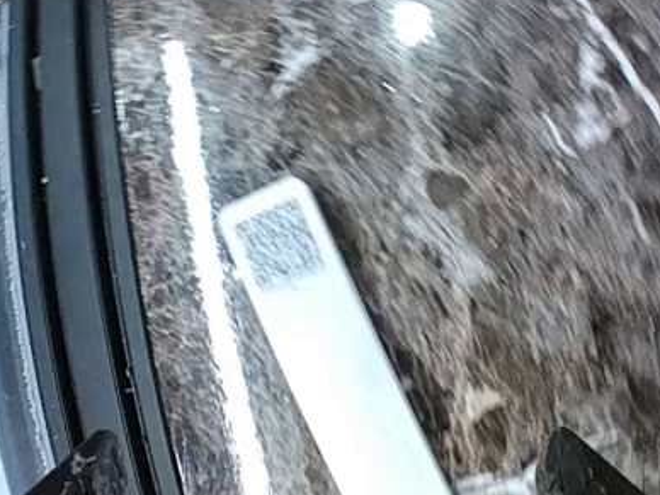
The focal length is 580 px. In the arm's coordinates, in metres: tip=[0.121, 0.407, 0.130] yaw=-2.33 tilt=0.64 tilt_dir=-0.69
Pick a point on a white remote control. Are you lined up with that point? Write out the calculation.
White remote control: pixel (301, 291)
Going straight down, the gripper lands at: (347, 376)
Offset right in the image ≈ -0.016 m
Offset up in the image ≈ 0.030 m
Image right, in the arm's axes = (cos(yaw), sin(yaw)) = (cos(-2.33), sin(-2.33)) = (-0.688, -0.725)
Image up, in the arm's axes = (-sin(yaw), cos(yaw)) = (0.725, -0.688)
Move = offset right * image right + offset up * image up = -0.016 * (-0.688, -0.725) + 0.030 * (0.725, -0.688) = (0.033, -0.009) m
Target = tip + move = (0.121, 0.407) + (0.033, -0.009) = (0.154, 0.398) m
Length of the move = sqrt(0.033^2 + (-0.009)^2) = 0.034 m
Lined up (within 0.02 m)? 0.034 >= 0.02, so no
